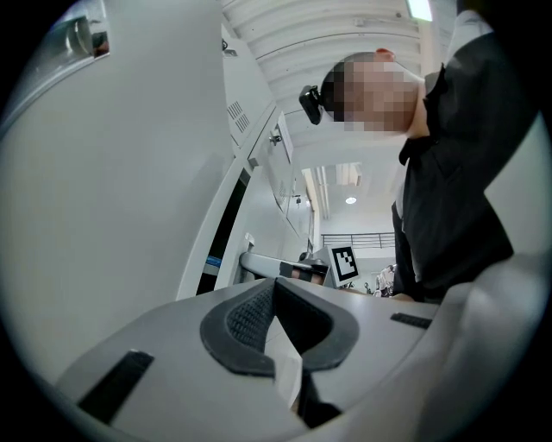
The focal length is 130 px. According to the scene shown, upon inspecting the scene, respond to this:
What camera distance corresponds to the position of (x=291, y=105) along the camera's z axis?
4.224ft

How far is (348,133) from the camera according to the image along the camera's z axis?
1451mm

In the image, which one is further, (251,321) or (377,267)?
(377,267)

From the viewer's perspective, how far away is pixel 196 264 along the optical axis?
0.543 ft

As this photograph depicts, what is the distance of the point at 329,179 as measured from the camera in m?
4.935

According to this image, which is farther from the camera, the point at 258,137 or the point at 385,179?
the point at 385,179

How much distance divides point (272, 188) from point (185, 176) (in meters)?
0.295

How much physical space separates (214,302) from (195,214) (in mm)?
131

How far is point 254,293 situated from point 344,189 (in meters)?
6.011

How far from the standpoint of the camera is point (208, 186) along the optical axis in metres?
0.181

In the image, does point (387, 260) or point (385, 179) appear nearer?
point (385, 179)

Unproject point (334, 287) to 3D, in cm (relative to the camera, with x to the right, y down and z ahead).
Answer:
(8.6, 10.1, 16.8)

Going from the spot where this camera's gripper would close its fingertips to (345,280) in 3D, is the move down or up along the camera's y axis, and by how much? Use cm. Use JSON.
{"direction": "down", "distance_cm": 4.1}

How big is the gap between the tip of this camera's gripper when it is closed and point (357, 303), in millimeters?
64

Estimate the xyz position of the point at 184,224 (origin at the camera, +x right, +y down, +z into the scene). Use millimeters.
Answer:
(-112, 6, 141)

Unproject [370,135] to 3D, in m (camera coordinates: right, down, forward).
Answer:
(1.293, -1.142, 1.354)

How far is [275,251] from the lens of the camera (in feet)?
1.285

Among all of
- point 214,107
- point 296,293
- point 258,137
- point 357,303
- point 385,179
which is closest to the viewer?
point 357,303

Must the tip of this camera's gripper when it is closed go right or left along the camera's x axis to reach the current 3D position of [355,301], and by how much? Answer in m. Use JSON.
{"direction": "right", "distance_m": 0.040}

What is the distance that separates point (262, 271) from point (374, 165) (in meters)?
5.346

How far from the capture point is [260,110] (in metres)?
0.362

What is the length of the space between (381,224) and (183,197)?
752.7cm

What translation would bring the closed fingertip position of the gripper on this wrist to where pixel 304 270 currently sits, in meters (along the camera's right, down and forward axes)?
(0.037, 0.025, 0.078)

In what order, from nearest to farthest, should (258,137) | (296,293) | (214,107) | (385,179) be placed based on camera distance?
(296,293) < (214,107) < (258,137) < (385,179)

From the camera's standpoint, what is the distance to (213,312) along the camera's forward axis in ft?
0.198

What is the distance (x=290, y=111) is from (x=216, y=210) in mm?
1785

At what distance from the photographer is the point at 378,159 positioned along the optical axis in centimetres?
140.0
